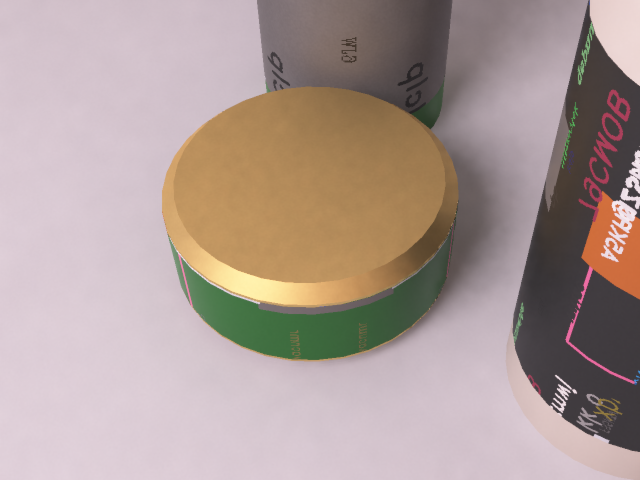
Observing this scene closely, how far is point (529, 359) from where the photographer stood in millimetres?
221

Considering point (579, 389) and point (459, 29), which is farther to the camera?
point (459, 29)

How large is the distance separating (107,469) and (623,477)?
0.134m

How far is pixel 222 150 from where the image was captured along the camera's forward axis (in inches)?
10.02

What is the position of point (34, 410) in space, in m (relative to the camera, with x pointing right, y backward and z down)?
(-0.079, -0.241, 0.047)

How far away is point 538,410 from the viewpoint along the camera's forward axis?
22.6 cm

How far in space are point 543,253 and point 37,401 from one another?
14.3 cm

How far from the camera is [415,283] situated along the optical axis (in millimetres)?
233

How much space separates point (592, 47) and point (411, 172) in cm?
9.5

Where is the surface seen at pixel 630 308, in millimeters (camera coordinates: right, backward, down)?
(63, -176, 14)

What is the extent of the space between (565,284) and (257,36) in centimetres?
19.7

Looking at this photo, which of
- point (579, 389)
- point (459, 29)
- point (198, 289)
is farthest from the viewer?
point (459, 29)

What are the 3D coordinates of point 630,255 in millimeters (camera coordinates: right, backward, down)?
(59, -167, 3)

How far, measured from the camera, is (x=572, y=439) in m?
0.221

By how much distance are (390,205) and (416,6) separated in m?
0.064

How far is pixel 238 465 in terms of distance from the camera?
22.8 cm

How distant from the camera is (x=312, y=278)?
0.732ft

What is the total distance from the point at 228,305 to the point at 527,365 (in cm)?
8.0

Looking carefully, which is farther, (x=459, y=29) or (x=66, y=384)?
(x=459, y=29)

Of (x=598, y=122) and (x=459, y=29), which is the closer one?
(x=598, y=122)

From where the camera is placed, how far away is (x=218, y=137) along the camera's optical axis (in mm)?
258

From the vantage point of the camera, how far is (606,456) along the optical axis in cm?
21.8

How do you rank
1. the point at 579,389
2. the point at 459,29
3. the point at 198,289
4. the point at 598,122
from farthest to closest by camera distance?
1. the point at 459,29
2. the point at 198,289
3. the point at 579,389
4. the point at 598,122
